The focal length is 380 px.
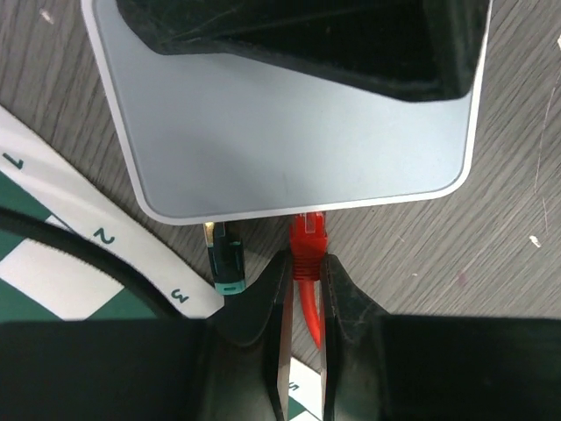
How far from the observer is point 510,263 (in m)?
0.161

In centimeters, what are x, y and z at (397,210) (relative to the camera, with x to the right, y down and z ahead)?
(4.6, 0.0, 14.7)

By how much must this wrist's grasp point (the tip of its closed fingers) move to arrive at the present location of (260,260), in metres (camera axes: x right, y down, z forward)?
(-0.016, 0.001, 0.004)

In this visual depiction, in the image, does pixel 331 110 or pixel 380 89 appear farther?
pixel 331 110

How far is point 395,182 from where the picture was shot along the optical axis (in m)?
0.116

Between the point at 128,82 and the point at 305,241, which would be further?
the point at 305,241

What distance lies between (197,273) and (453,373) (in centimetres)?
13.3

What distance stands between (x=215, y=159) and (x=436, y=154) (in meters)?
0.066

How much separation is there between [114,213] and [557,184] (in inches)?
6.77

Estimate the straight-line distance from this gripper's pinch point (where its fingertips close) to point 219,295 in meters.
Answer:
0.038

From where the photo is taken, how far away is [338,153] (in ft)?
0.363

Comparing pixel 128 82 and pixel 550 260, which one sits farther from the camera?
pixel 550 260

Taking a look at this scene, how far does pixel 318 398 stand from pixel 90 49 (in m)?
0.179

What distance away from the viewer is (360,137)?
0.108 m

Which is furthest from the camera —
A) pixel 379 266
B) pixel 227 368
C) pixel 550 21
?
pixel 379 266

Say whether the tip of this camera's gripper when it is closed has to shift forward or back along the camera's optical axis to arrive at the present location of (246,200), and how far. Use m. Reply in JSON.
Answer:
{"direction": "back", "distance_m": 0.031}

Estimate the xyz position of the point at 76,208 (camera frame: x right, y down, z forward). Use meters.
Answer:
(-0.072, -0.001, 0.139)

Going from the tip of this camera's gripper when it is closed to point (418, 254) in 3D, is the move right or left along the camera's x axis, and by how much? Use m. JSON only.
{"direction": "right", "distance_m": 0.050}

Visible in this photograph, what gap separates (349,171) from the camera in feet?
0.372

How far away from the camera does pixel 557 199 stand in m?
0.147

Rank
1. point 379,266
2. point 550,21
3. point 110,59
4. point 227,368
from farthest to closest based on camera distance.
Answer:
1. point 379,266
2. point 550,21
3. point 110,59
4. point 227,368

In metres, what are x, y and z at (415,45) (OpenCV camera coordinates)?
(0.018, -0.022, 0.050)

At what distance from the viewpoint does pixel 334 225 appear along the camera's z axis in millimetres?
148

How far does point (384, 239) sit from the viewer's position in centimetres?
15.2

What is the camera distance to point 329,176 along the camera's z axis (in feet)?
0.374

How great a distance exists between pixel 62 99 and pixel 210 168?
0.178 ft
